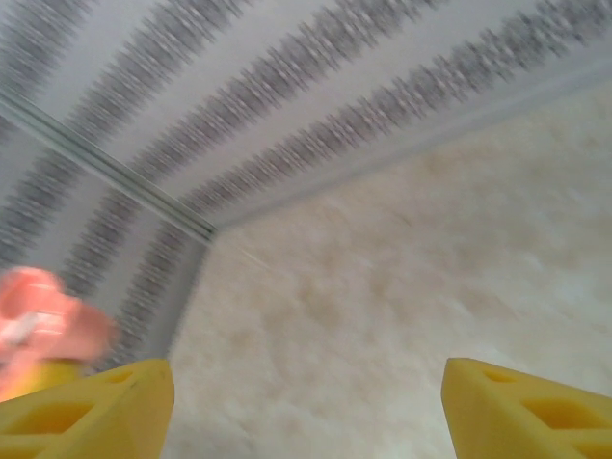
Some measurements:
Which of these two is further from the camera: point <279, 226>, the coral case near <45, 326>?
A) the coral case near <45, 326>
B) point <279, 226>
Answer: B
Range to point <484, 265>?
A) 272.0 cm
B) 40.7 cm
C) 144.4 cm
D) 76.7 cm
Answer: B
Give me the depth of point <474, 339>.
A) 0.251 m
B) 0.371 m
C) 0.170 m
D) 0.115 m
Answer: B
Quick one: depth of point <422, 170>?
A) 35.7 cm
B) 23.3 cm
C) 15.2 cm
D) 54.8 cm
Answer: D
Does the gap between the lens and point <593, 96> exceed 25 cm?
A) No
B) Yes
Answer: B
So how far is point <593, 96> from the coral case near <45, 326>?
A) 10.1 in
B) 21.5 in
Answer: B
